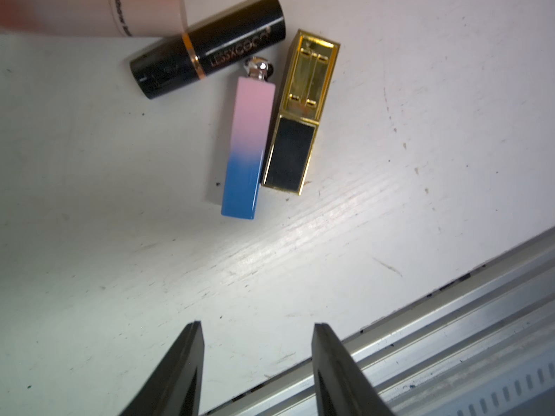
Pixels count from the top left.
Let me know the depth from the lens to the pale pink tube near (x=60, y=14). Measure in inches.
4.3 in from the camera.
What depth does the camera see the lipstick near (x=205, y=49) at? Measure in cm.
Close to 11.6 cm.
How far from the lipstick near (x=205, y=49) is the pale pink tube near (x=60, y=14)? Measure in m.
It's about 0.068 m.
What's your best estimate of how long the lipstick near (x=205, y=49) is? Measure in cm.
My estimate is 7.8 cm.
